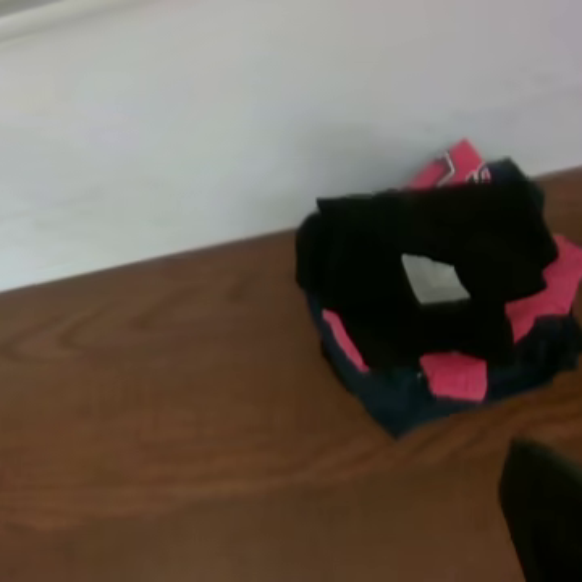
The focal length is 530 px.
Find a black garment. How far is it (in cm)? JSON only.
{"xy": [471, 225], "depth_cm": 52.4}
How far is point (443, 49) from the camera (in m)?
0.55
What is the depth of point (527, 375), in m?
0.54
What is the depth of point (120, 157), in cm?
61.9
